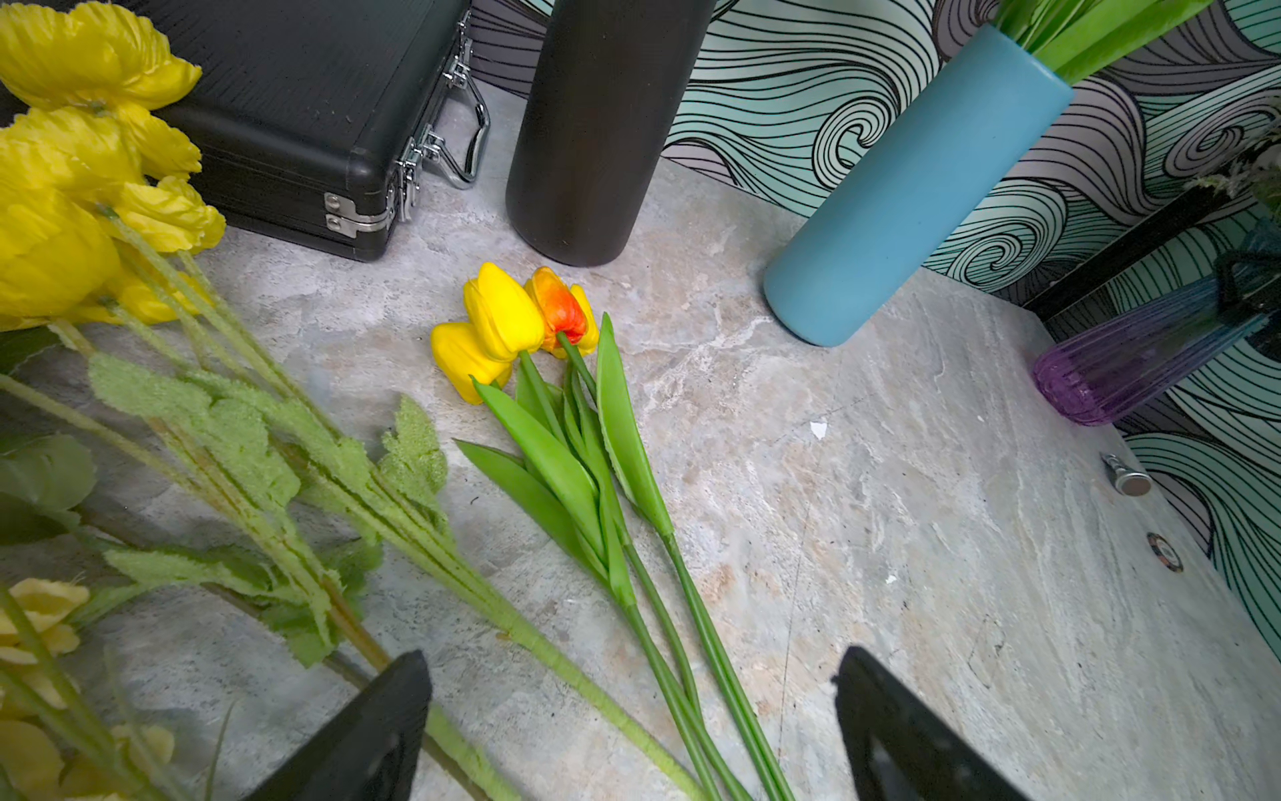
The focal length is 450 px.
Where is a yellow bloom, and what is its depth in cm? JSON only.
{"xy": [504, 315], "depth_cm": 22.3}
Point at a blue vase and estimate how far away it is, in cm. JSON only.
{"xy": [994, 98], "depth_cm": 27.6}
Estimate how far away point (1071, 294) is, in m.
0.729
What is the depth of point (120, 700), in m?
0.154
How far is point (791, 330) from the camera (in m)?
0.419
